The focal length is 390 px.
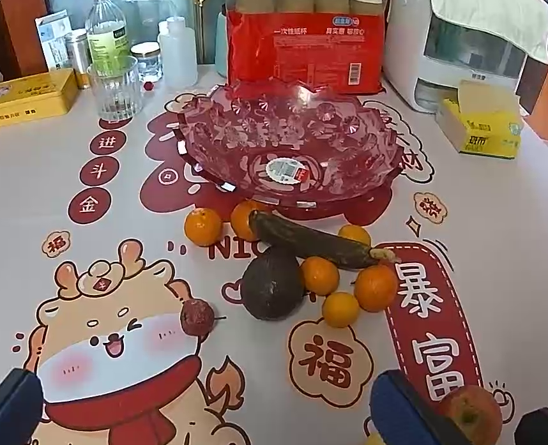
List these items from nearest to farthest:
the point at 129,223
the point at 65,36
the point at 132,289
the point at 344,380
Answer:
the point at 344,380
the point at 132,289
the point at 129,223
the point at 65,36

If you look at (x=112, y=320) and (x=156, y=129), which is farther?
(x=156, y=129)

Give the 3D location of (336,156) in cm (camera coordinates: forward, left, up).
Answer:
(53.3, -8.8, 9.1)

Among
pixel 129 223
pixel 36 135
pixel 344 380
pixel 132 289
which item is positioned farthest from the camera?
pixel 36 135

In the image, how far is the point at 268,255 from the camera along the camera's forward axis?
35.8 centimetres

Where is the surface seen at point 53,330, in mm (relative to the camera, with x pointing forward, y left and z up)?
(325, 210, -102)

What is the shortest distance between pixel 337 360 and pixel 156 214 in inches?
10.14

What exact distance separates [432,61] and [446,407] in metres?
0.533

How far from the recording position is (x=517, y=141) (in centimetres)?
58.7

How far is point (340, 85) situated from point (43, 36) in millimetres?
558

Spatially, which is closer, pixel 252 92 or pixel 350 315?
pixel 350 315

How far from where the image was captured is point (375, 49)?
24.82 inches

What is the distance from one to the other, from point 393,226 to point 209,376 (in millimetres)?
280

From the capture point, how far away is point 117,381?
301 millimetres

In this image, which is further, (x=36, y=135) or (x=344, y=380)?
(x=36, y=135)

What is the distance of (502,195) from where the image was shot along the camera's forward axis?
542 mm

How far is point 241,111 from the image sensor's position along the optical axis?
0.540 metres

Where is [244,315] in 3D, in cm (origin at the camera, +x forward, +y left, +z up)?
(36.3, 2.6, -8.8)

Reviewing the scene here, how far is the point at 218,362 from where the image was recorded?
0.326m

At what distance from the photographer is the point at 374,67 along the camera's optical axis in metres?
0.655

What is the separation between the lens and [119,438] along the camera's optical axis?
26.6cm

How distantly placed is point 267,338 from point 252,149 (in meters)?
0.284

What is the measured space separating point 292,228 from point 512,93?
1.773ft
